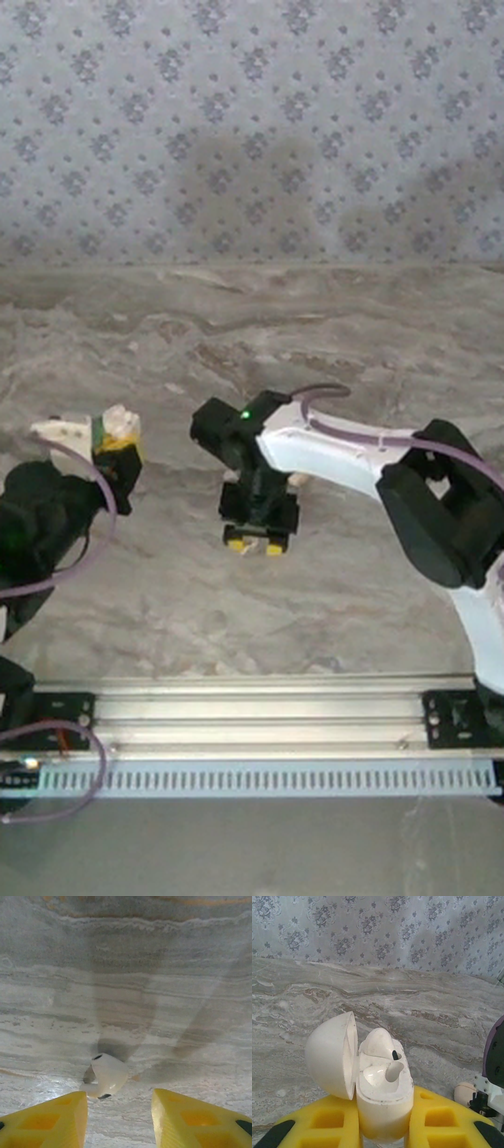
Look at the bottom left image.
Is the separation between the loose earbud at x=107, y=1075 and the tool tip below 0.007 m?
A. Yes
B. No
B

